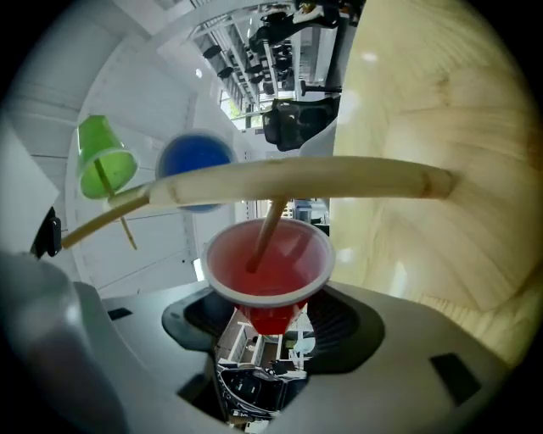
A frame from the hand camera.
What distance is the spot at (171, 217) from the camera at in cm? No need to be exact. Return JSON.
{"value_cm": 194}
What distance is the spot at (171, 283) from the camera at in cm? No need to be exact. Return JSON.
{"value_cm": 186}
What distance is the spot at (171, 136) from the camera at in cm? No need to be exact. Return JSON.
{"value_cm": 171}
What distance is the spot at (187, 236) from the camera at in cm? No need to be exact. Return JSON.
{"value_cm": 233}
